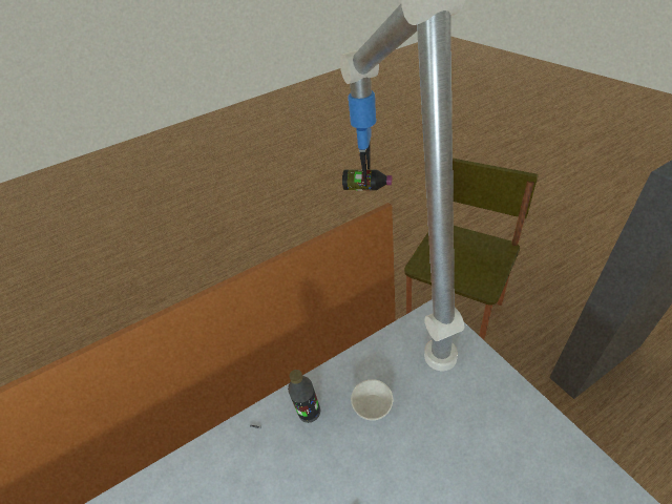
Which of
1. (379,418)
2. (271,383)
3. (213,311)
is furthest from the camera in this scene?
(271,383)

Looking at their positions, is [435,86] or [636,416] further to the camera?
[636,416]

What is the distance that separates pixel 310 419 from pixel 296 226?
2043 millimetres

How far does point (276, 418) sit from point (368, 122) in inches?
32.25

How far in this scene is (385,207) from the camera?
1294 mm

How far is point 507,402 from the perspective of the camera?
3.298ft

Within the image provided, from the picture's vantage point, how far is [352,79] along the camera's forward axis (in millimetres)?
941

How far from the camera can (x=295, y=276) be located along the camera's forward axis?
1.253 metres

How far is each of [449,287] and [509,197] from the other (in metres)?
1.049

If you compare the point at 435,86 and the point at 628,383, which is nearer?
the point at 435,86

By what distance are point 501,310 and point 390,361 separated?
1305mm

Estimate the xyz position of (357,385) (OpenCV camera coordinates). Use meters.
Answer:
(0.057, 0.356, 1.046)

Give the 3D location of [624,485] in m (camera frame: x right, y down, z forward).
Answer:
(0.621, 0.504, 0.848)

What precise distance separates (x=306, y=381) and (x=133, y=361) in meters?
0.527

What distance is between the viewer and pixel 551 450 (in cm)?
91.3

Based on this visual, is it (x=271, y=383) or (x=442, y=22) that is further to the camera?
(x=271, y=383)

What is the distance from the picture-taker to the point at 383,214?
1.303 meters

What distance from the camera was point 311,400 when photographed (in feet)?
3.172

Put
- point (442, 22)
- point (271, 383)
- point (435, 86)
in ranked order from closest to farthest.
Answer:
point (442, 22) < point (435, 86) < point (271, 383)

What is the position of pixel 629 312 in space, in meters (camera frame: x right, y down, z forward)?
(1.013, 0.208, 1.357)

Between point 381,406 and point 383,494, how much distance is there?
20.1 cm

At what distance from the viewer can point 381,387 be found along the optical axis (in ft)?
3.449

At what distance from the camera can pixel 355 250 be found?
133.1cm
